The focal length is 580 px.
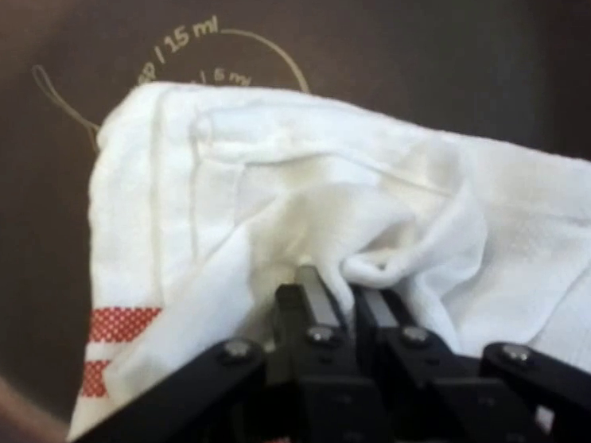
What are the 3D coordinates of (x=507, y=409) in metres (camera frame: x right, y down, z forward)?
(0.033, 0.030, 0.096)

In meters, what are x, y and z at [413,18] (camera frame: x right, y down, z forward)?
(0.034, -0.060, 0.182)

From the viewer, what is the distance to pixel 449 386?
4.05 inches

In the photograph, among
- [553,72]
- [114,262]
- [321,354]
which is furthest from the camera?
[553,72]

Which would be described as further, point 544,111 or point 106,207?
point 544,111

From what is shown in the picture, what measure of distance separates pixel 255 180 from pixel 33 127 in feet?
0.275

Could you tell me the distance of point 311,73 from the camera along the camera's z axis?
18.4 cm

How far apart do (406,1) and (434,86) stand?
0.026m

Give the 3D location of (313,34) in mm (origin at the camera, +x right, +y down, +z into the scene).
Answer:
(5, -57, 183)

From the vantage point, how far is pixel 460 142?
163 millimetres

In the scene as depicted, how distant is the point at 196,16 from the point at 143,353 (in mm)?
107

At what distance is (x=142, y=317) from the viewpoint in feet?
0.484

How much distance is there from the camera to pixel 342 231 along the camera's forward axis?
0.491 ft

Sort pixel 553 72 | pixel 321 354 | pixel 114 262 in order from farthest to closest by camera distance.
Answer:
1. pixel 553 72
2. pixel 114 262
3. pixel 321 354

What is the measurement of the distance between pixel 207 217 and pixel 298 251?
2.6 cm

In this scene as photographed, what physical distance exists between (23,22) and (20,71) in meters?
0.016

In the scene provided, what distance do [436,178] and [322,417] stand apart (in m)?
0.087

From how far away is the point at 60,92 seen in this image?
185mm

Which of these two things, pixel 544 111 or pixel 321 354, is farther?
pixel 544 111

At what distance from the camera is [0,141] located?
0.186 metres

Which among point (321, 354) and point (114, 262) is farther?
point (114, 262)

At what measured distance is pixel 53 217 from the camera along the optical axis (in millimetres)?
187

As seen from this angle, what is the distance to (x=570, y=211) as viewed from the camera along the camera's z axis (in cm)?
16.0
